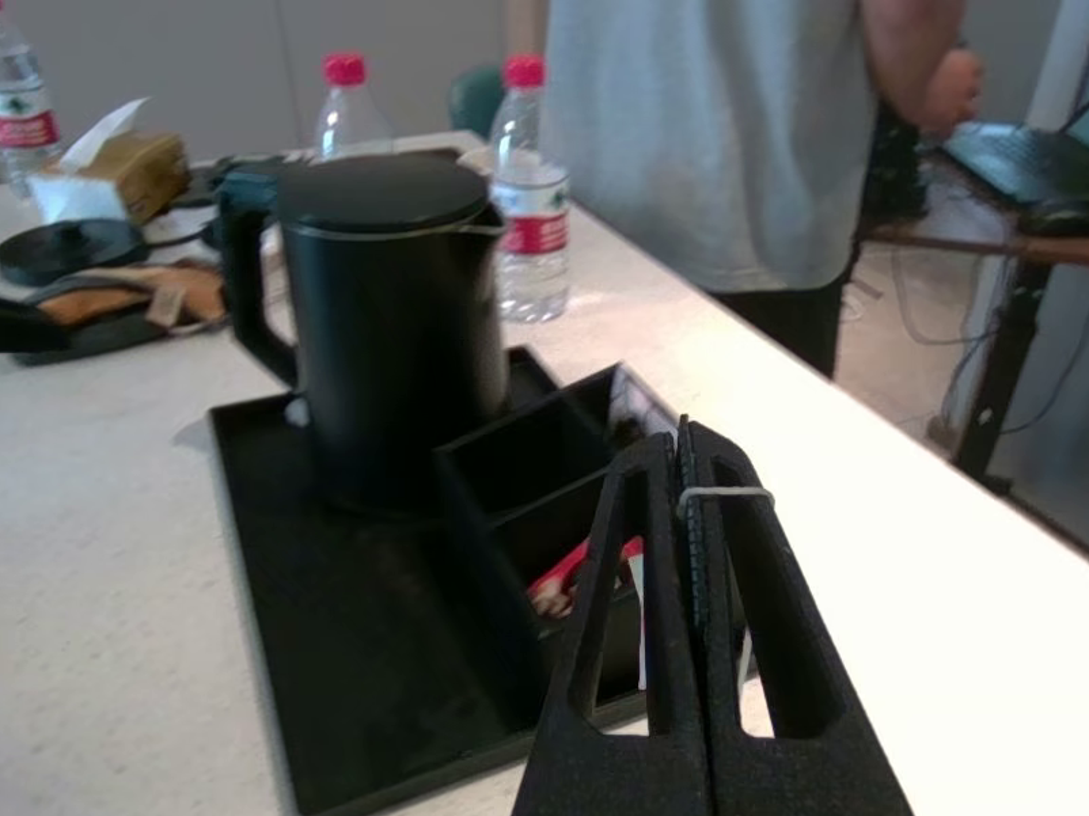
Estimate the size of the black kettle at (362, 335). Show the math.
Physical span ~ 21.3 cm
Opposite edges: (358, 158), (367, 510)
Span in pixels = sqrt((367 - 358)**2 + (510 - 158)**2) = 352 px
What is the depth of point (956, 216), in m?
1.183
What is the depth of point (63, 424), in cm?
64.3
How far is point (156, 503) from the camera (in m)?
0.570
